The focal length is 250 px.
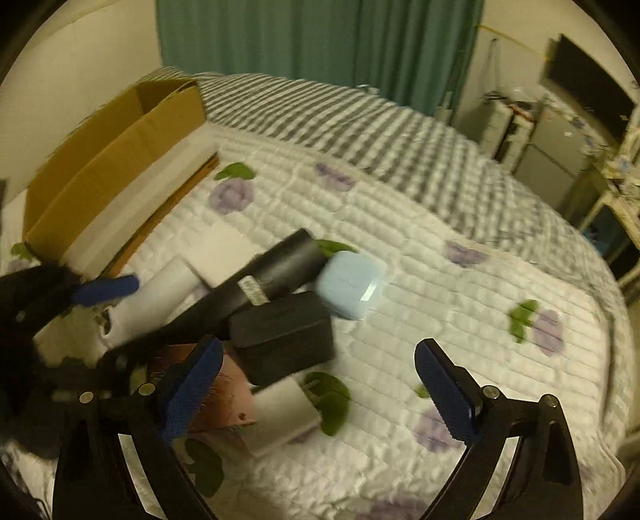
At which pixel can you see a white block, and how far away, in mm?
(284, 412), 136 mm

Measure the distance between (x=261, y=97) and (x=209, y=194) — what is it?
228 millimetres

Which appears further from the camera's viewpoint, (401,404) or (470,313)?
(470,313)

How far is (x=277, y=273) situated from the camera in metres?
0.18

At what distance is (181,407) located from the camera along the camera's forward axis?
65 mm

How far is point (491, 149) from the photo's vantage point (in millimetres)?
1095

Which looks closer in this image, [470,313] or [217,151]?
[470,313]

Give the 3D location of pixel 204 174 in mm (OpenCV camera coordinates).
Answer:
(-128, -105, 243)

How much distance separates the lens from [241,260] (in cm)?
19.1

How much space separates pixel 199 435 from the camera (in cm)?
12.9

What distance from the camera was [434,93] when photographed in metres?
1.41

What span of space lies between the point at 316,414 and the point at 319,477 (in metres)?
0.05

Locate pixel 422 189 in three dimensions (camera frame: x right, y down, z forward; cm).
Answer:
(10.1, -7.7, 21.6)

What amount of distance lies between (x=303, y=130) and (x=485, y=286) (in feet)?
0.84

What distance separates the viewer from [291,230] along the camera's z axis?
213 mm

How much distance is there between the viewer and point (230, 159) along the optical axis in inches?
10.05

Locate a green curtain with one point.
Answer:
(320,44)

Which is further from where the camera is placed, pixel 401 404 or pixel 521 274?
pixel 521 274

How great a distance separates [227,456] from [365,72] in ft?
7.65
